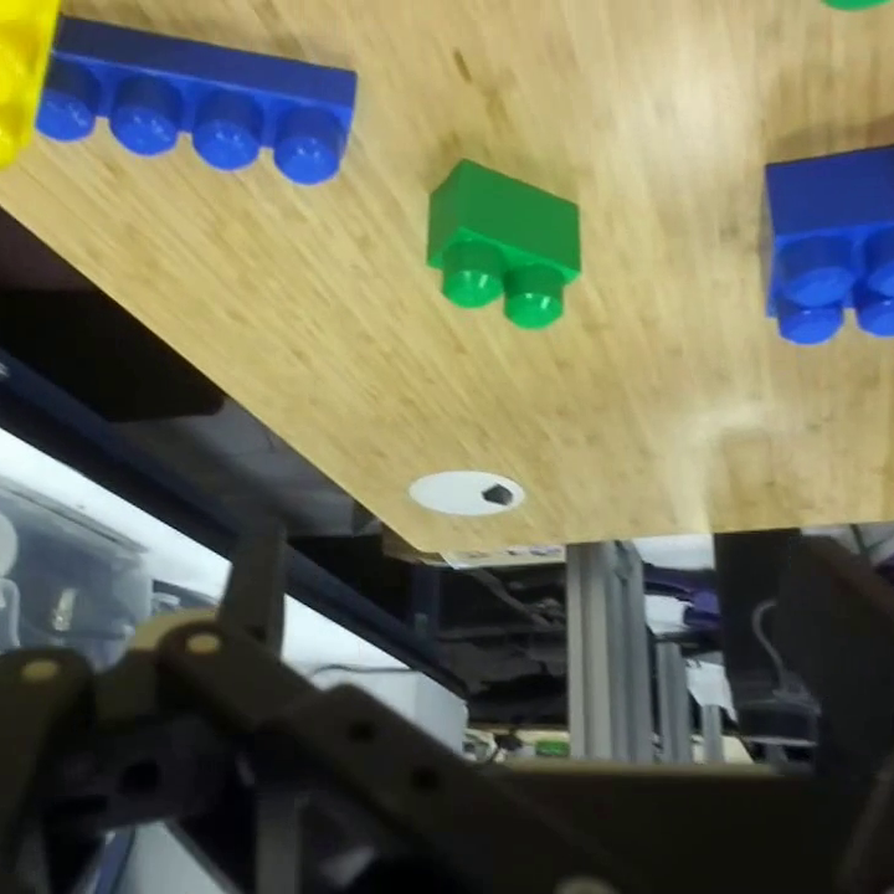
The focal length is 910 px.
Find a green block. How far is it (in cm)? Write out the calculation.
Pixel: (503, 227)
Edge pixels: (430, 219), (575, 277)
Apparent size = sqrt((575 - 430)**2 + (277 - 219)**2) = 156 px
Physical size ~ 7.0 cm
Distance = focal length * physical size / apparent size = 910 * 7.0 / 156 = 40.8 cm
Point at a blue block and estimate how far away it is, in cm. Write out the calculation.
Pixel: (856, 203)
Edge pixels: (847, 153), (863, 329)
Apparent size = sqrt((863 - 847)**2 + (329 - 153)**2) = 177 px
Physical size ~ 7.6 cm
Distance = focal length * physical size / apparent size = 910 * 7.6 / 177 = 39.1 cm
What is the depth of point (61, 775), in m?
0.098
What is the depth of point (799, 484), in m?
0.687
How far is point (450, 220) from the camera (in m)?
0.399
